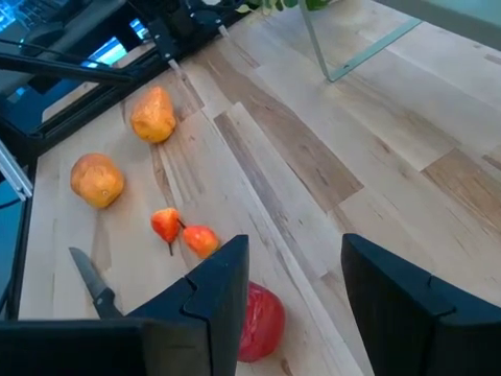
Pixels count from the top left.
TCP to the red fruit near x=165, y=218 along tool axis: 22 cm
the red fruit near x=165, y=218 lateral displacement: left by 12 cm
